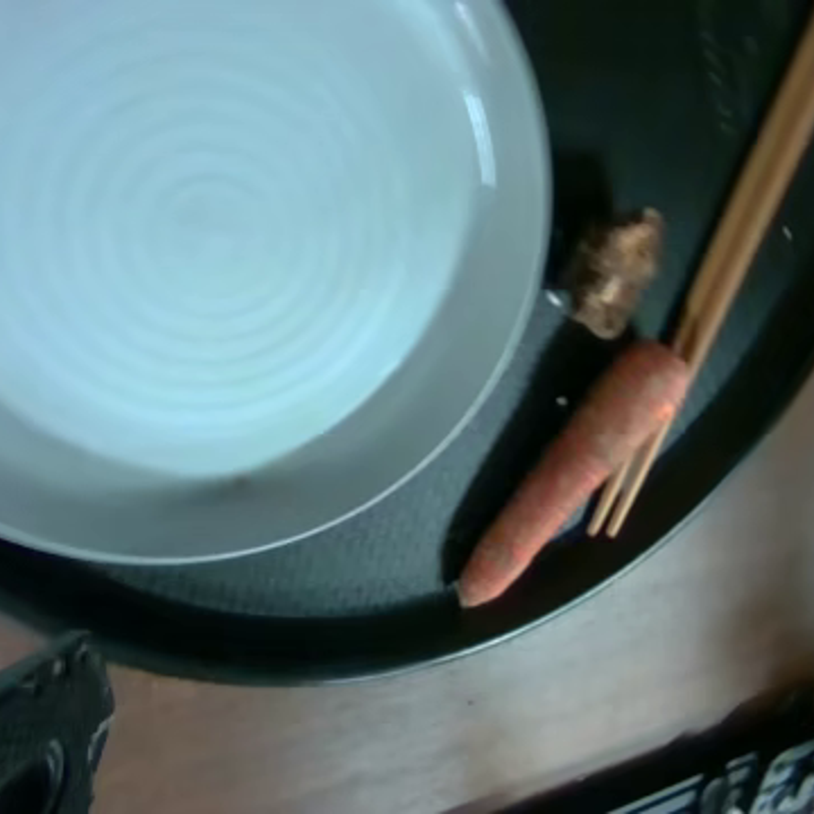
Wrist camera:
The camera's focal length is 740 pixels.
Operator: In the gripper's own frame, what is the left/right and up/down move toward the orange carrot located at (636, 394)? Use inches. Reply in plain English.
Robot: The alignment correction needed for the orange carrot located at (636, 394) in the gripper's own frame is 2.4in right and 1.6in down.
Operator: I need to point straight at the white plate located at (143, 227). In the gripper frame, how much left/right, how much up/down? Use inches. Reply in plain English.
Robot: The sideways and vertical offset from the gripper's axis to the white plate located at (143, 227) is 3.3in left and 1.2in up.
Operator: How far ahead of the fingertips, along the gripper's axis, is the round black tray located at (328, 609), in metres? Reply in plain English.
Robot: The approach depth from the fingertips to the round black tray located at (328, 609) is about 0.144m.
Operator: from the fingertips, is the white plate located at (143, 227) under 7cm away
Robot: No
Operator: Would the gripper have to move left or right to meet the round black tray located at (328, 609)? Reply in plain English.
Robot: The lateral correction needed for the round black tray located at (328, 609) is to the left.
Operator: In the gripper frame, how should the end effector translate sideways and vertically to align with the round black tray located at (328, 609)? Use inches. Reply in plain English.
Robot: To line the gripper up with the round black tray located at (328, 609) in its own frame, it should move 2.1in left and 4.6in down.
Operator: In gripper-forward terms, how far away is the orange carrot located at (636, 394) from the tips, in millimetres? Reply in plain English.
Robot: Along where the gripper points, the separation between its tips and the orange carrot located at (636, 394) is 168mm.
